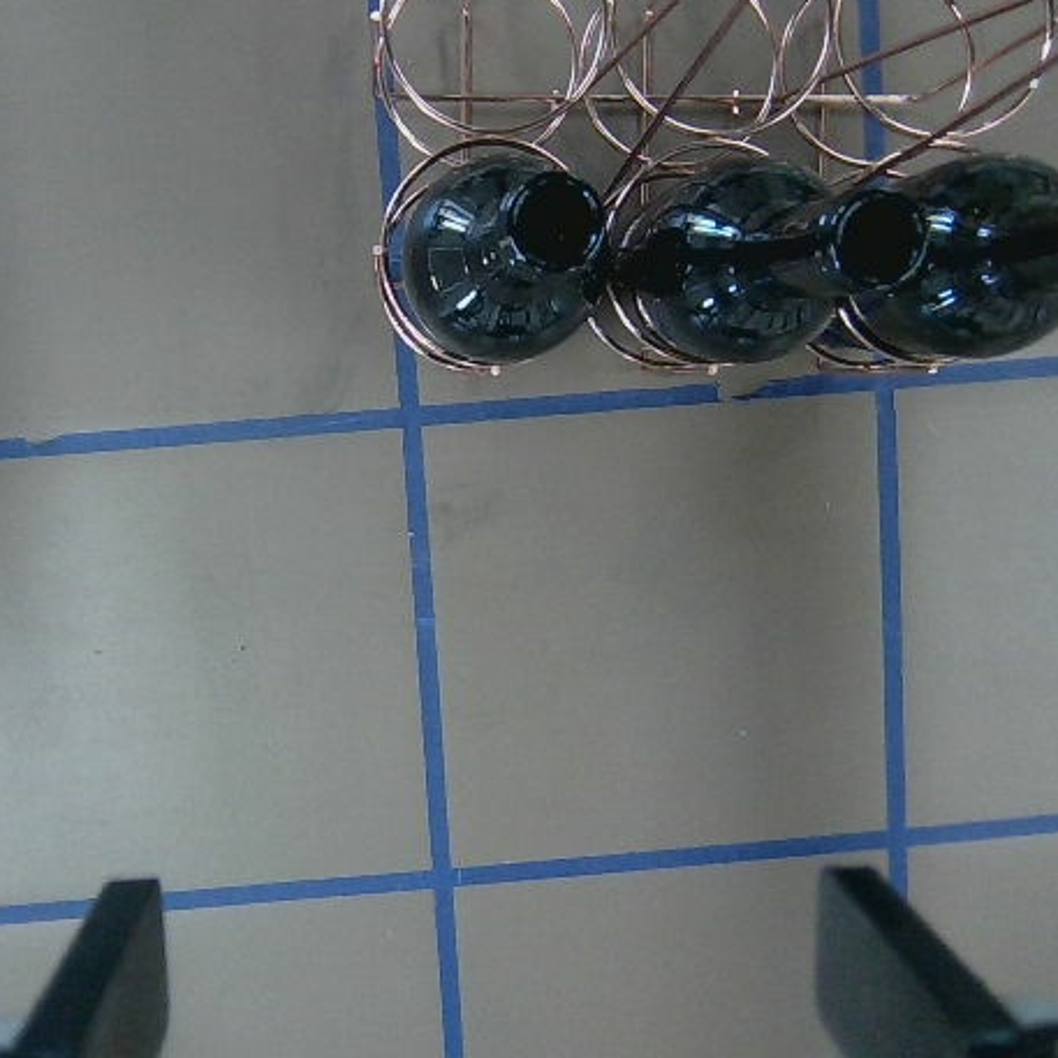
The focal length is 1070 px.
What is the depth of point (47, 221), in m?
0.515
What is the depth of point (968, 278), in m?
0.361
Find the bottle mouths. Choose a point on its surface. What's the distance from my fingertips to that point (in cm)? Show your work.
Where the fingertips would meet: pixel (484, 897), depth ≈ 16.0 cm
Bottle mouths: pixel (549, 223), depth ≈ 32.8 cm
Ahead = object depth − fingertip depth = 32.8 − 16.0 = 16.8 cm
Right of the fingertips ≈ 3.1 cm
Down from the fingertips ≈ -14.4 cm
Distance = √(ahead² + right² + down²) = √(16.8² + 3.1² + (-14.4)²) = 22.3 cm
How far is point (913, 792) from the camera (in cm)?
55.4
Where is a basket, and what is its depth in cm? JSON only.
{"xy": [468, 42], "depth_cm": 51.1}
